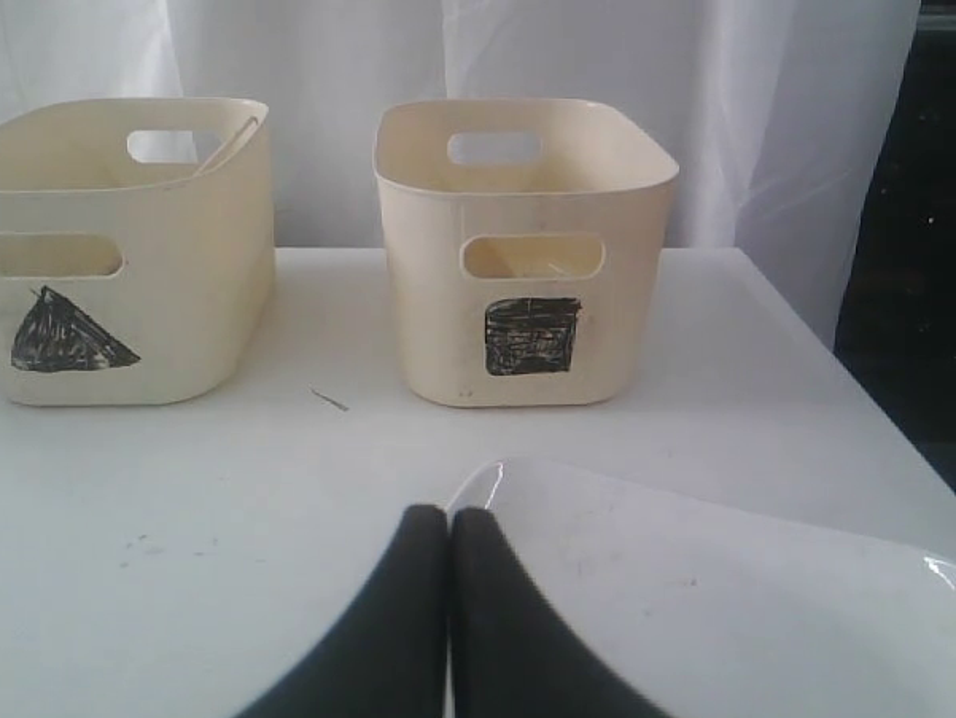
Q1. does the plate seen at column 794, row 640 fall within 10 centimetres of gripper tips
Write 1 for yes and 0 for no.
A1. 0

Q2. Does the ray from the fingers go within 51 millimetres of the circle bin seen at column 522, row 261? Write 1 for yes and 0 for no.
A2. 0

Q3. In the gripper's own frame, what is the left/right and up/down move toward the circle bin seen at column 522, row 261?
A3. The sideways and vertical offset from the gripper's axis to the circle bin seen at column 522, row 261 is 5.2 centimetres right and 4.4 centimetres down.

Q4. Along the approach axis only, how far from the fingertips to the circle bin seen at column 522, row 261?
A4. The remaining forward travel before the fingers are even with the circle bin seen at column 522, row 261 is 36.4 centimetres.

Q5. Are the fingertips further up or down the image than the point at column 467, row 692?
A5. In the image, the fingertips appear further up.

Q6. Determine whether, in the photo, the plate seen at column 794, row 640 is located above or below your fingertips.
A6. In the photo, the plate seen at column 794, row 640 is below the fingertips.

